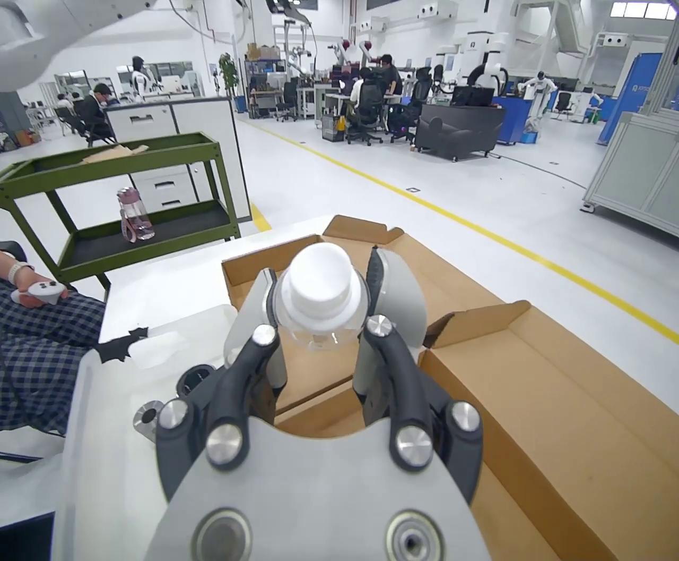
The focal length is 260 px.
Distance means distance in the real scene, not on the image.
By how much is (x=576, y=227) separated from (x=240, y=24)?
7.23m

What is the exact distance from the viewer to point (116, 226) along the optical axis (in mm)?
1101

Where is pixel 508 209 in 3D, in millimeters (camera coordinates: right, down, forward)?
(1640, -563, 2244)

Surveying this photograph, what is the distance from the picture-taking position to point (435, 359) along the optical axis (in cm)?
31.9

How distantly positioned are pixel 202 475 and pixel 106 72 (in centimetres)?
787.5

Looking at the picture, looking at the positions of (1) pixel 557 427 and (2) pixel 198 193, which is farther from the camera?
(2) pixel 198 193

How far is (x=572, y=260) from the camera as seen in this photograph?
5.318 feet

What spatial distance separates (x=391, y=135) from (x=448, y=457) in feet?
17.75

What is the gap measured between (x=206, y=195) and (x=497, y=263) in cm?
209.6

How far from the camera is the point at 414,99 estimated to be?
4.09 m

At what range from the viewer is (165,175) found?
1.71 metres

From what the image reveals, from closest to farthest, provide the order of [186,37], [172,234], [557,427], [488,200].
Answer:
1. [557,427]
2. [172,234]
3. [488,200]
4. [186,37]

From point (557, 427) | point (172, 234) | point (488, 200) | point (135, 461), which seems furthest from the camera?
point (488, 200)

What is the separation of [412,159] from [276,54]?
4244 mm

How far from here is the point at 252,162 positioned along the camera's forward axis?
132.84 inches

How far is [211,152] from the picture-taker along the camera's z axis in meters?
0.88

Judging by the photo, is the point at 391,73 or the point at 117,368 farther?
the point at 391,73

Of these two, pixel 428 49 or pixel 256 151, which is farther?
pixel 428 49

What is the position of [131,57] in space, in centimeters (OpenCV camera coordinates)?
(-416.6, -450.5, 493.1)

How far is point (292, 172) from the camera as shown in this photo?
301.6 cm

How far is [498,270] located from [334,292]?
176.5 cm

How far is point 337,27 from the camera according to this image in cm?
595.6

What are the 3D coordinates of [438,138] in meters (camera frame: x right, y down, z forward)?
(1.532, -1.853, 3.467)
